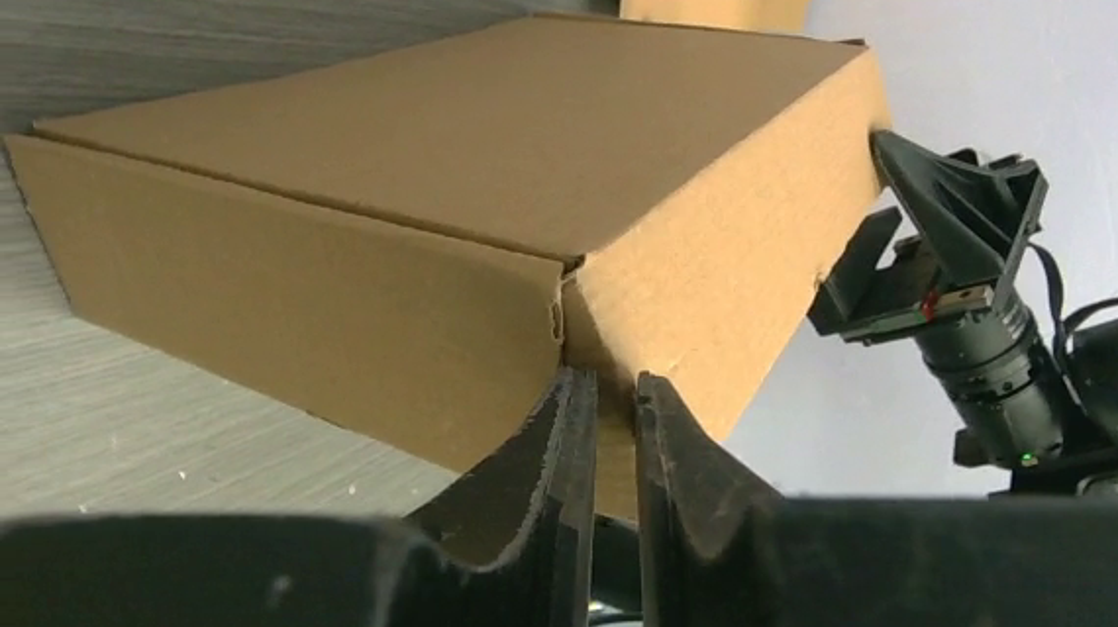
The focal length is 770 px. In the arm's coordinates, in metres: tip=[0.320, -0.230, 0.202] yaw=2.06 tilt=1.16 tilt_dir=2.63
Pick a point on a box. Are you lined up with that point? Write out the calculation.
Box: at (381, 240)
Where the gripper would land if lowered vertically: (134, 265)
Gap right in the picture ≈ -0.012 m (measured in the arm's xy plane; from this camera angle, the point appears right of the landing spot)
Gap up in the picture ≈ 0.026 m
Picture right, in the arm's axes = (cos(yaw), sin(yaw)) = (cos(2.06), sin(2.06)) = (-0.470, 0.883)
Picture up, in the arm's axes = (-sin(yaw), cos(yaw)) = (-0.883, -0.470)
Move = gap right × picture right + gap up × picture up = -0.012 × (-0.470, 0.883) + 0.026 × (-0.883, -0.470) = (-0.017, -0.023) m
Target = tip + move = (0.320, -0.230) + (-0.017, -0.023) = (0.303, -0.253) m
Length of the move = √((-0.017)² + (-0.023)²) = 0.029 m
Lined up (within 0.02 m)? 0.029 ≥ 0.02, so no
